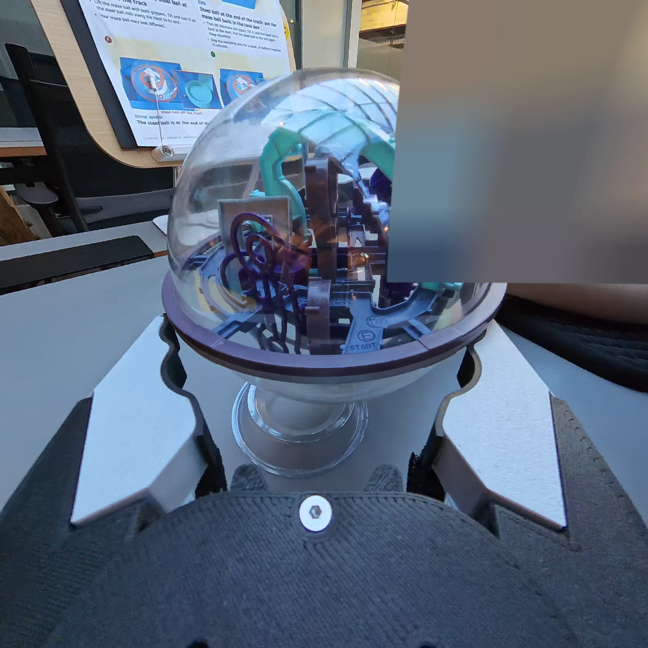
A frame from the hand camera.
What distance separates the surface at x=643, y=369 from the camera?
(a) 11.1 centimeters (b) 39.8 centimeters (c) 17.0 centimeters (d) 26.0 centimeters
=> (d) 26.0 centimeters
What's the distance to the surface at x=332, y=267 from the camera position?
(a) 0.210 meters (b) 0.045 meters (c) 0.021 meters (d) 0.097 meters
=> (d) 0.097 meters
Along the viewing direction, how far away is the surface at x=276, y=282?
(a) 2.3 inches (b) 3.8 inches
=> (b) 3.8 inches
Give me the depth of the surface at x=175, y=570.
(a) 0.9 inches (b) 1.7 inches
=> (b) 1.7 inches
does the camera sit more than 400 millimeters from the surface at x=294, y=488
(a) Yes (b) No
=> (b) No
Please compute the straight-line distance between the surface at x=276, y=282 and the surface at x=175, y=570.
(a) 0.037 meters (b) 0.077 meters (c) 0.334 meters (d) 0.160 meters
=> (b) 0.077 meters
